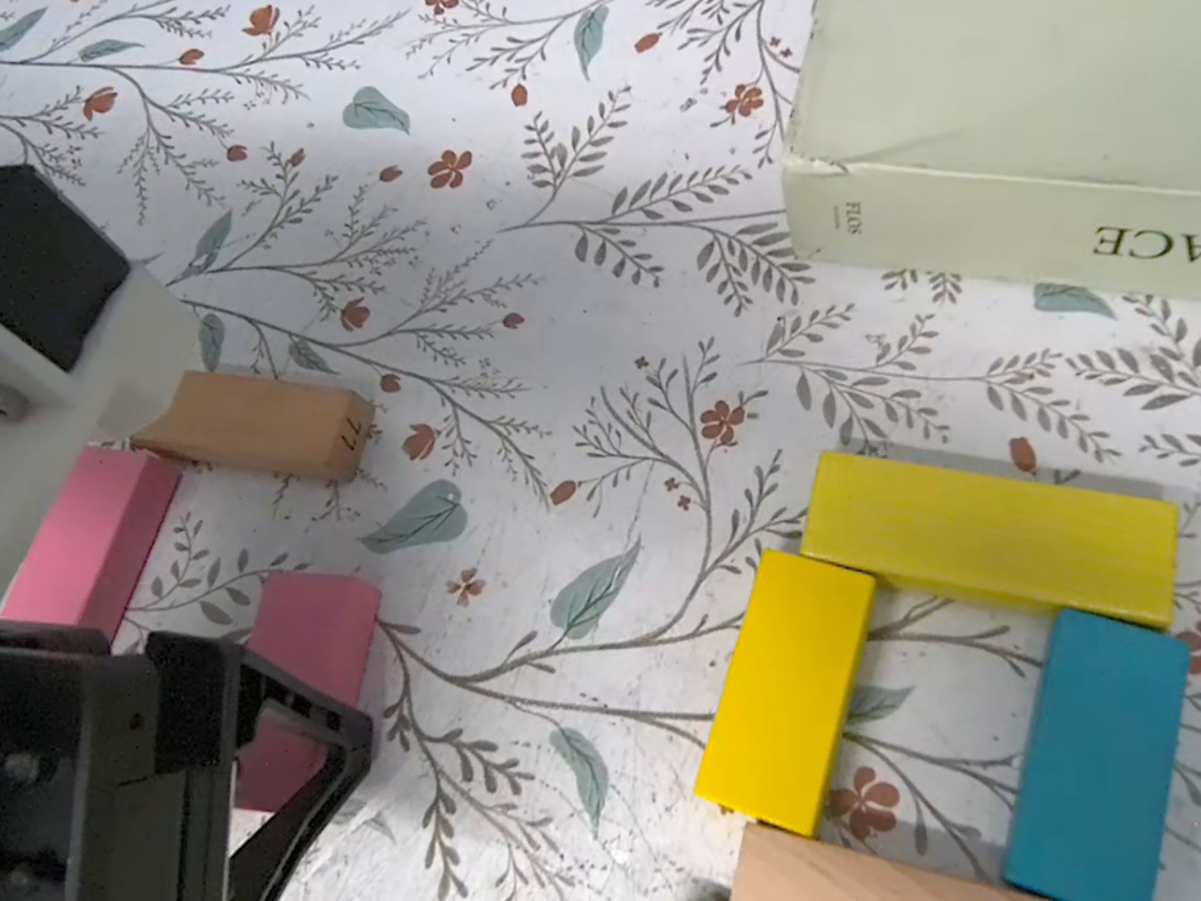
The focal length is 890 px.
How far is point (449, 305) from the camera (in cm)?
30.0
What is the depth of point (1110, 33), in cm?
24.0
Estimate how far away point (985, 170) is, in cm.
23.3
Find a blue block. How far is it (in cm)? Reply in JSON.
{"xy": [1106, 716], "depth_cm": 20.4}
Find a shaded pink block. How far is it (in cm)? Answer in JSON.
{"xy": [314, 612], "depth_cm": 24.8}
